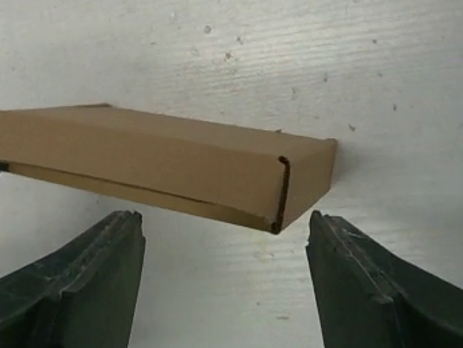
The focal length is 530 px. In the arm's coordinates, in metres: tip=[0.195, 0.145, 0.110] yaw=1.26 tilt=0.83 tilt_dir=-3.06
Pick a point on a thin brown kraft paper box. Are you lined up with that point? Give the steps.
Thin brown kraft paper box: pixel (251, 178)
Spot straight below the gripper: (248, 177)
Error right in the picture: about 0.000 m
Error up in the picture: about 0.000 m
Picture right, in the arm's axes = (cos(yaw), sin(yaw)) = (cos(1.26), sin(1.26)) = (0.306, 0.952)
Picture up, in the arm's axes = (-sin(yaw), cos(yaw)) = (-0.952, 0.306)
Move = error right * picture right + error up * picture up = 0.000 * (0.306, 0.952) + 0.000 * (-0.952, 0.306) = (0.000, 0.000) m
Target = tip + move = (0.195, 0.145) + (0.000, 0.000) = (0.195, 0.145) m
Length of the move = sqrt(0.000^2 + 0.000^2) = 0.000 m
Lined up (within 0.02 m)? 0.000 < 0.02, so yes
